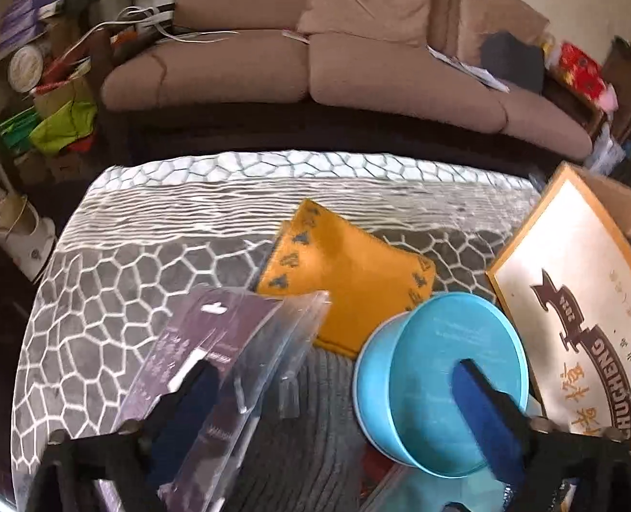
How far does the brown sofa @ (337, 64) sit from point (297, 416)? I need it in cm. Number only. 83.4
What's the depth to point (167, 352)? I need it in cm. Number only. 16.2
Where in the image do you see a grey knit garment, and how far from the camera (in cm)? (298, 459), 14.6 cm
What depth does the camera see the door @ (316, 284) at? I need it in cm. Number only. not in frame
Is an orange cloth in the frame? Answer yes or no. yes
Of the two, point (520, 334) and point (285, 39), which one is farther back? point (285, 39)
